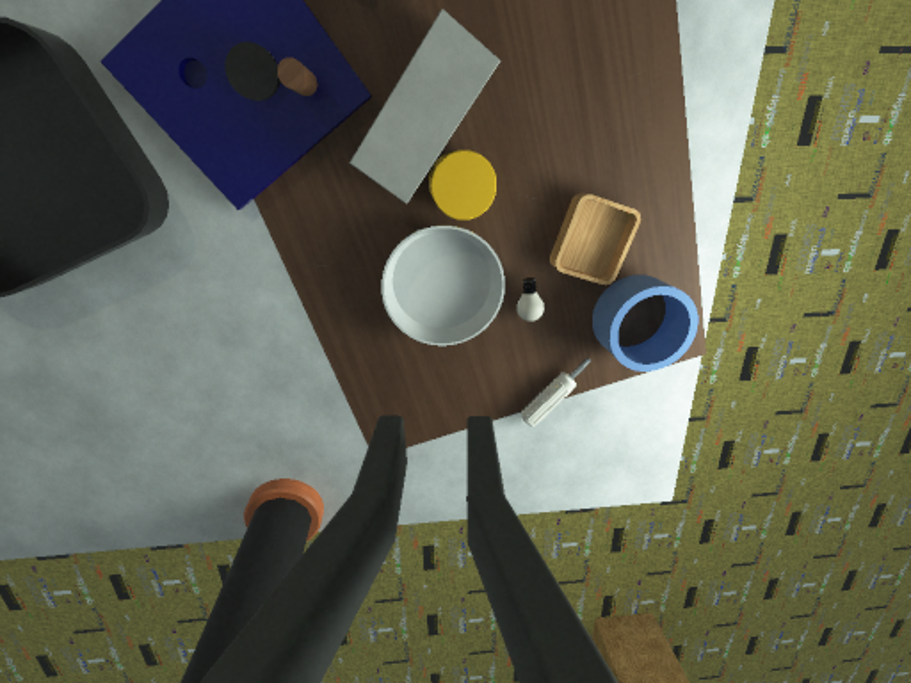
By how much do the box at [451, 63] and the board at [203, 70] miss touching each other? 1.6 cm.
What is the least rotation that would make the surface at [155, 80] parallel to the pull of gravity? 90°.
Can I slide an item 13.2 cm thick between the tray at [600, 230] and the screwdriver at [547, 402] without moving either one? No.
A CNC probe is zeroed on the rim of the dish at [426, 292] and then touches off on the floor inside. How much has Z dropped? 2.5 cm.
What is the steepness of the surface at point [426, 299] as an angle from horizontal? 0°.
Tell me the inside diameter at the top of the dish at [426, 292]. 11.6 cm.
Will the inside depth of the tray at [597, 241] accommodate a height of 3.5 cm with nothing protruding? No.
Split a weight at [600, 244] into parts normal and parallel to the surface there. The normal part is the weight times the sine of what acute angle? 90°.
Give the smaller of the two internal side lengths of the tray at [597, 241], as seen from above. 5.9 cm.
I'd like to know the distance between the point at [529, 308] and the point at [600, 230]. 10.8 cm.
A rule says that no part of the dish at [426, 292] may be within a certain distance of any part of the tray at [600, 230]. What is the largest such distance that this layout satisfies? 5.5 cm.
